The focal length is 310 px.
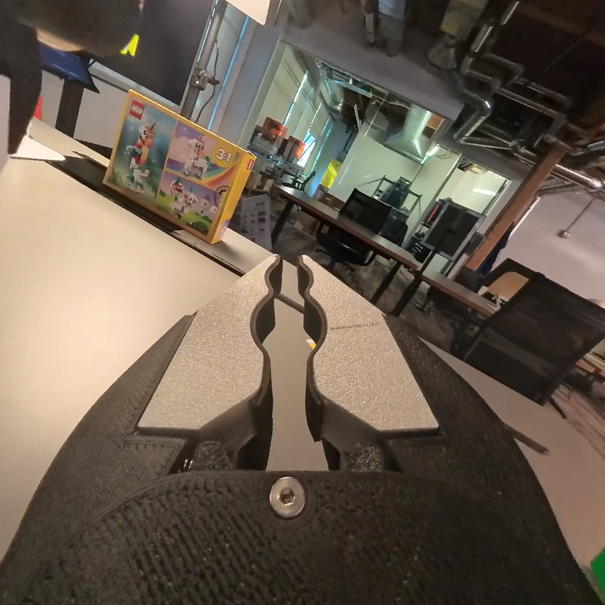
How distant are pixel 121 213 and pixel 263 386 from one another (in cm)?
41.9

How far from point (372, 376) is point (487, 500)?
3.1 cm

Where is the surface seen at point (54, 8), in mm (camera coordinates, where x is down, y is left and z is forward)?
(-75, 63, 71)

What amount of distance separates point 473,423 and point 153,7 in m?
2.229

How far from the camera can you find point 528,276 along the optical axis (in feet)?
7.126

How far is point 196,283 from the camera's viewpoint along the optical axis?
0.330 metres

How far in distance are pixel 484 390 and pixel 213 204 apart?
0.487 meters

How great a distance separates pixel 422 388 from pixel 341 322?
0.095ft

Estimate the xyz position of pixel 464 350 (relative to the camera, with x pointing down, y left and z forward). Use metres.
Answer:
(0.280, -0.976, 1.910)

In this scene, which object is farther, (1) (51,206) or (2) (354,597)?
(1) (51,206)

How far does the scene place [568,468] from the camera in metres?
0.386

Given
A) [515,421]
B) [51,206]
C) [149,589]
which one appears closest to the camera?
[149,589]

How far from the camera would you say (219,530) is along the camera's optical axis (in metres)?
0.048

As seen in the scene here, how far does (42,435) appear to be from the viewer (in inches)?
5.53

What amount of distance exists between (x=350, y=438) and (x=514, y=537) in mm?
30

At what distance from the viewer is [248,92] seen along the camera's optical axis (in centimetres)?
459.7

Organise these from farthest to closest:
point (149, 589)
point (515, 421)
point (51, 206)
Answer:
point (515, 421) → point (51, 206) → point (149, 589)

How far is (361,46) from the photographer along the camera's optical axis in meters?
4.182

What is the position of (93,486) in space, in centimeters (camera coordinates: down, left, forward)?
(3.3, 3.8, 5.6)

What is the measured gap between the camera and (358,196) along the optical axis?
312.9 centimetres

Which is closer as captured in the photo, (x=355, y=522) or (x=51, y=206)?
(x=355, y=522)

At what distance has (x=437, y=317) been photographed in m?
4.419

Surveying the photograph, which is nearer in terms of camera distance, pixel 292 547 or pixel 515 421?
pixel 292 547
